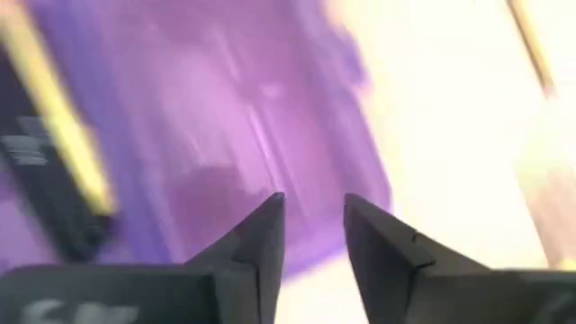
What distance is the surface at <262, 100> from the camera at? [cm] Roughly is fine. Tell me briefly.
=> The depth of the surface at <262, 100> is 19 centimeters.
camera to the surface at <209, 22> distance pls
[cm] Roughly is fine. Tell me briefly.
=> The range from the camera to the surface at <209, 22> is 19 centimeters.
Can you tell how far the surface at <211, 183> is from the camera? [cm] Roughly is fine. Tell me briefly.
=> Seen from the camera, the surface at <211, 183> lies at a depth of 18 centimeters.
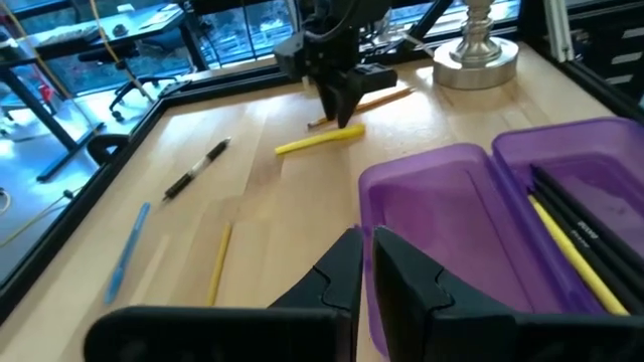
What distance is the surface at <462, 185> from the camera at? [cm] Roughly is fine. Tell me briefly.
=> The depth of the surface at <462, 185> is 35 centimeters.
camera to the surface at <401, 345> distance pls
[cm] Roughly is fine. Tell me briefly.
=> The range from the camera to the surface at <401, 345> is 7 centimeters.
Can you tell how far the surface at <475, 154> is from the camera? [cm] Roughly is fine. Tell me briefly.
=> Seen from the camera, the surface at <475, 154> lies at a depth of 36 centimeters.
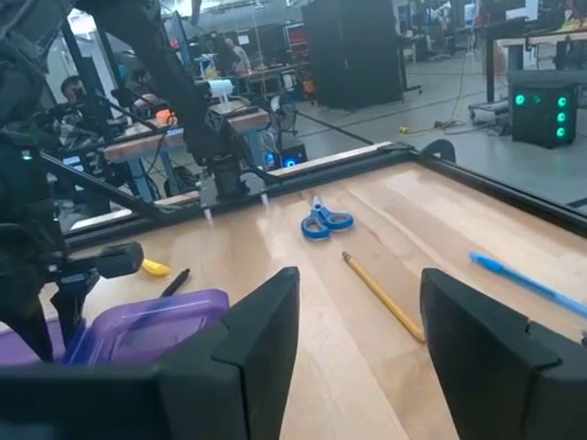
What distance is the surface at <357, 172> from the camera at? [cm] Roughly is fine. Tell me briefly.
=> The depth of the surface at <357, 172> is 75 centimeters.
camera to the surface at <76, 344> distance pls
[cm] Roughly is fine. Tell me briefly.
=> The range from the camera to the surface at <76, 344> is 38 centimeters.
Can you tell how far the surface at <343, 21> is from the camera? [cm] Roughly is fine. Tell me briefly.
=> Seen from the camera, the surface at <343, 21> lies at a depth of 379 centimeters.
